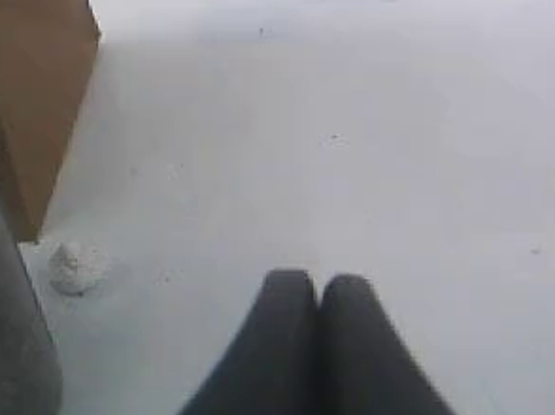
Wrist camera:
[request] depth of point (34, 212)
Give it in m.
[reply] 0.371 m
[request] point (395, 353) or point (80, 231) nearer to camera
[reply] point (395, 353)
[request] how far point (34, 212) from point (102, 329)
Give it in m.
[reply] 0.062 m
[request] How much is the distance from point (8, 297) to point (465, 282)? Give it in m.
[reply] 0.154 m
[request] depth from camera for point (157, 314)
Give it in m.
[reply] 0.339 m
[request] What's the spatial distance between point (395, 353) and point (80, 231)? Give it in m.
[reply] 0.294 m
[request] Now determine: point (465, 282) or point (8, 297), which is farther from the camera?
[reply] point (465, 282)
